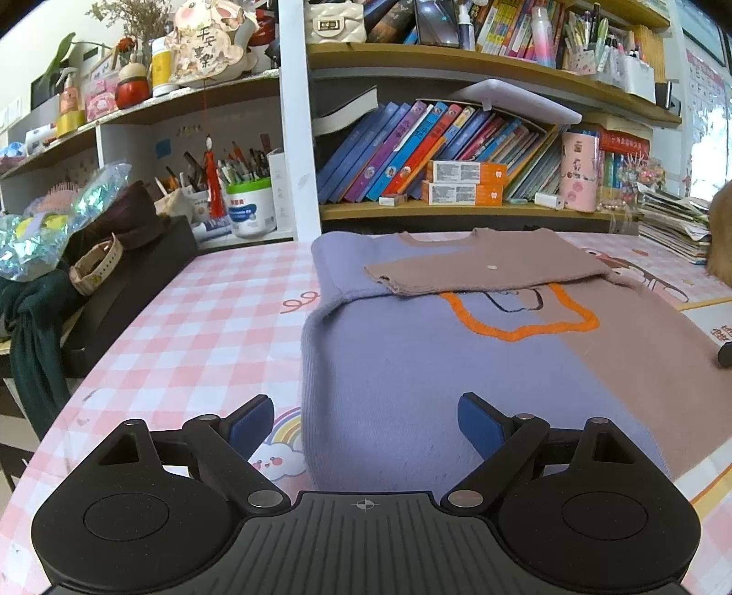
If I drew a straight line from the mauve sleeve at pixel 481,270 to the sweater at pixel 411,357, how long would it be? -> 16.2 cm
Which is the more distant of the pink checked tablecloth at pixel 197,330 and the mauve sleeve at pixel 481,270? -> The mauve sleeve
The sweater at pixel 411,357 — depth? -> 23.8 cm
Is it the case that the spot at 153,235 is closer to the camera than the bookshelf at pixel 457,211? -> Yes
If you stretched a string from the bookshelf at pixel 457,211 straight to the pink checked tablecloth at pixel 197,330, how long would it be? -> 46.1 cm
